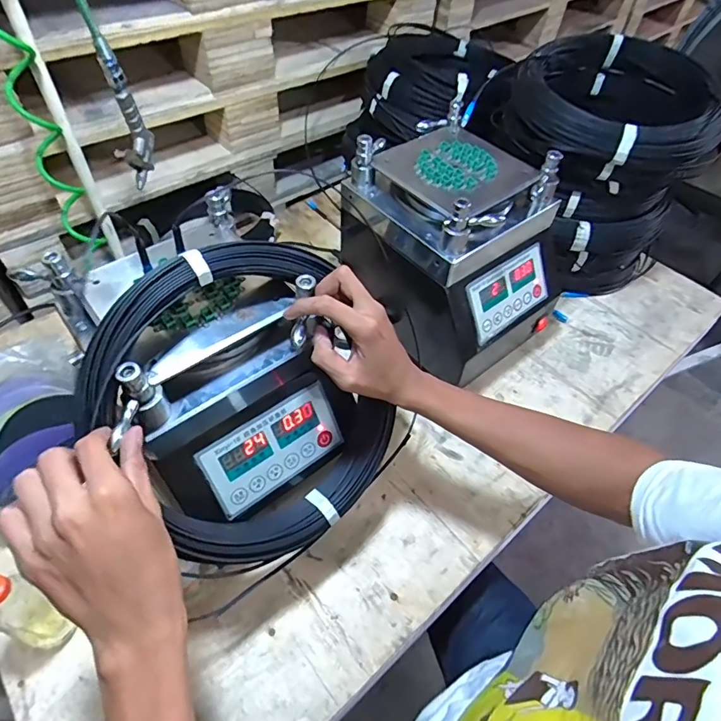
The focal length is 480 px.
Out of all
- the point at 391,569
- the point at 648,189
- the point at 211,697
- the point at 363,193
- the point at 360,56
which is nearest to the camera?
the point at 211,697

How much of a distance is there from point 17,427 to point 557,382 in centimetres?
75.2

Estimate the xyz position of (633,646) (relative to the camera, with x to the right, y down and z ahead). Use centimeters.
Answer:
(14.7, 15.4, 25.7)

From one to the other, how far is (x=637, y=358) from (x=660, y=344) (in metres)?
0.07

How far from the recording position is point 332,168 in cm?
125.7

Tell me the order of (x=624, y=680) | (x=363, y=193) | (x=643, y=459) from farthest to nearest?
(x=363, y=193), (x=643, y=459), (x=624, y=680)

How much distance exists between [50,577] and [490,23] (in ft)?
5.54

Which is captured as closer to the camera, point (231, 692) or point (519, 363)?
point (231, 692)

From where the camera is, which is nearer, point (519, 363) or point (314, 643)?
point (314, 643)

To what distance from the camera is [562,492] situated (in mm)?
465

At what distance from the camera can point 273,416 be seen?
0.51m

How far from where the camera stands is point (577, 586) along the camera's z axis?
1.234 ft

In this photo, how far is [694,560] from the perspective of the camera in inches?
10.54

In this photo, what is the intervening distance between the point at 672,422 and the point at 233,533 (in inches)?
70.41

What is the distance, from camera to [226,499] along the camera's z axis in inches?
19.50

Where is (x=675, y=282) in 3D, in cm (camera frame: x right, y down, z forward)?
(61.3, -15.2, 93.1)

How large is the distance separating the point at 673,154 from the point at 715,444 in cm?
144.7

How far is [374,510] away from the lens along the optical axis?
0.63m

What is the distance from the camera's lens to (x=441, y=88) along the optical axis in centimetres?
85.8

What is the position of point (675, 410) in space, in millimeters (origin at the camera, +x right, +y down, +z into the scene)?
(1162, 185, 1760)

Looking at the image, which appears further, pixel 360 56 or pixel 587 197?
pixel 360 56

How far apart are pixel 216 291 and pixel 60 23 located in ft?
1.85

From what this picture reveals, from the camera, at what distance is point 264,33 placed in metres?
0.86
